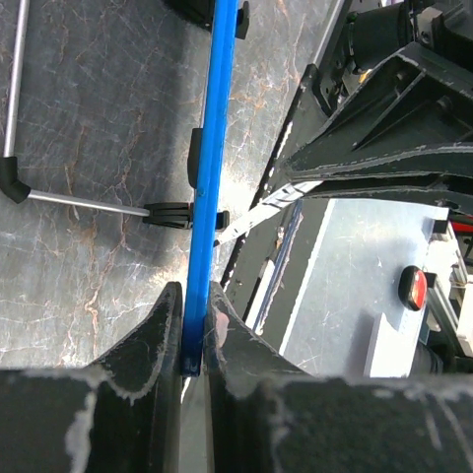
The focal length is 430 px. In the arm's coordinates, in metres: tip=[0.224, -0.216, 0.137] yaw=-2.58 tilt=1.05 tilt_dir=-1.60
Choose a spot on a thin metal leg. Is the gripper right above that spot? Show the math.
Thin metal leg: at (12, 107)
Spot straight below the gripper: (31, 258)
Gap right in the picture: about -0.010 m
Gap up in the picture: about 0.082 m
Picture right, in the arm's axes = (cos(yaw), sin(yaw)) = (cos(-2.58), sin(-2.58)) = (-0.846, -0.533)
Picture up, in the arm's axes = (-sin(yaw), cos(yaw)) = (0.533, -0.846)
Move = gap right * picture right + gap up * picture up = -0.010 * (-0.846, -0.533) + 0.082 * (0.533, -0.846) = (0.052, -0.064) m
New position = tip + move = (0.224, -0.216) + (0.052, -0.064) = (0.276, -0.280) m
Distance to move = sqrt(0.052^2 + (-0.064)^2) = 0.082 m
Lined up (within 0.02 m)? 0.082 >= 0.02, so no
